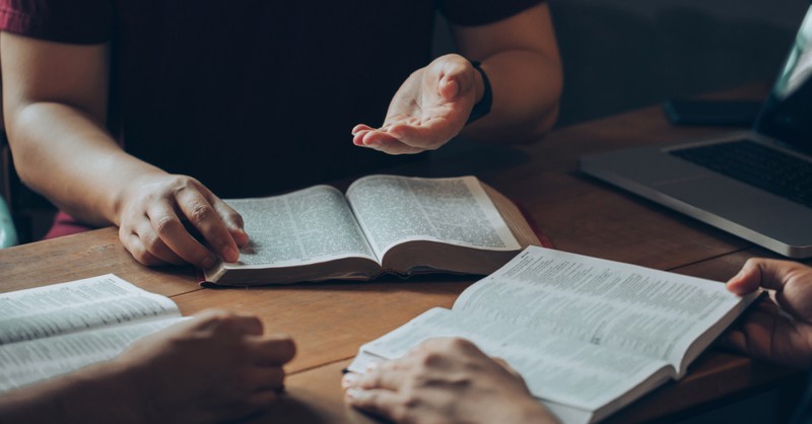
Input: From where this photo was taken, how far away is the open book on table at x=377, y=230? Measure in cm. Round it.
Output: 132
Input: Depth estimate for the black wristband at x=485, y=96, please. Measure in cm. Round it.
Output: 150
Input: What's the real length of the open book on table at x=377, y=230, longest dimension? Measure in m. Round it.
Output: 0.31
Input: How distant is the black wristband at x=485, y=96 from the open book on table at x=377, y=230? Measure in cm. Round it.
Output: 26
